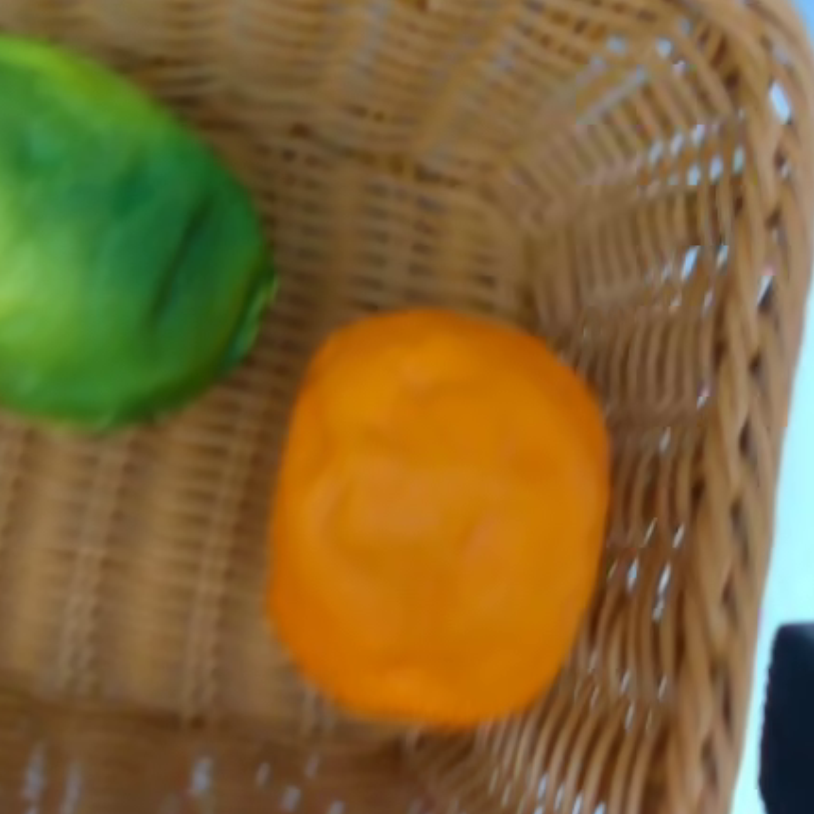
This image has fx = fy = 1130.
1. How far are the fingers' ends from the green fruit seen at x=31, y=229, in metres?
approximately 0.102 metres
